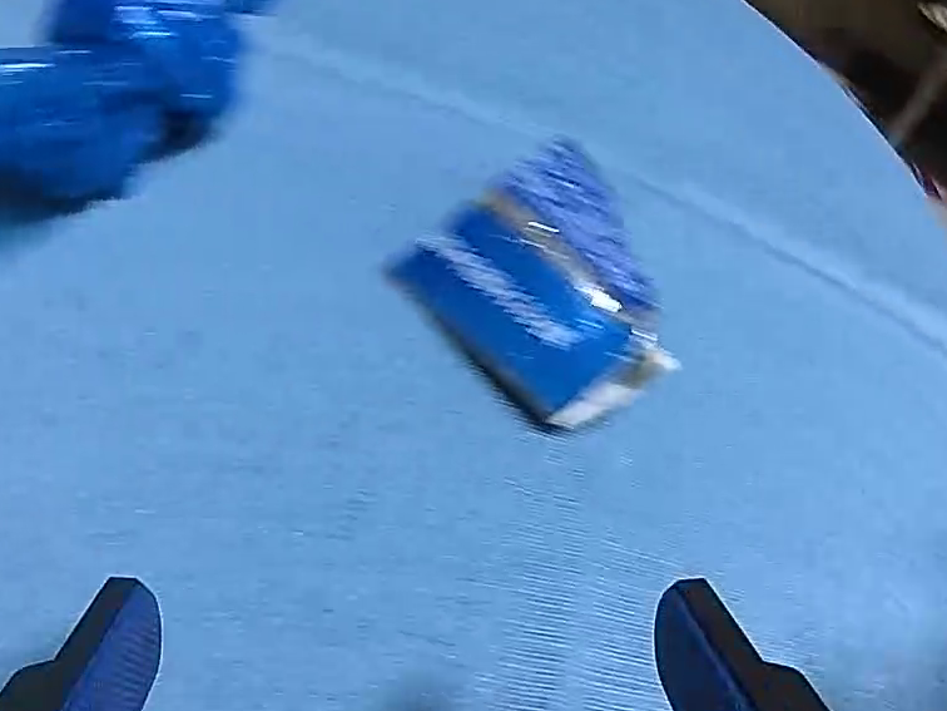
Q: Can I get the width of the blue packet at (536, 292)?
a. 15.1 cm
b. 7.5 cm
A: b. 7.5 cm
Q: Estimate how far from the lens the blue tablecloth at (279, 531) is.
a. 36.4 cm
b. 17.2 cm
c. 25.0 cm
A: b. 17.2 cm
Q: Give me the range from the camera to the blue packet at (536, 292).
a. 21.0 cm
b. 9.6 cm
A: a. 21.0 cm
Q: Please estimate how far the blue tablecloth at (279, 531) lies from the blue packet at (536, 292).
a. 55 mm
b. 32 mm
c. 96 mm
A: c. 96 mm
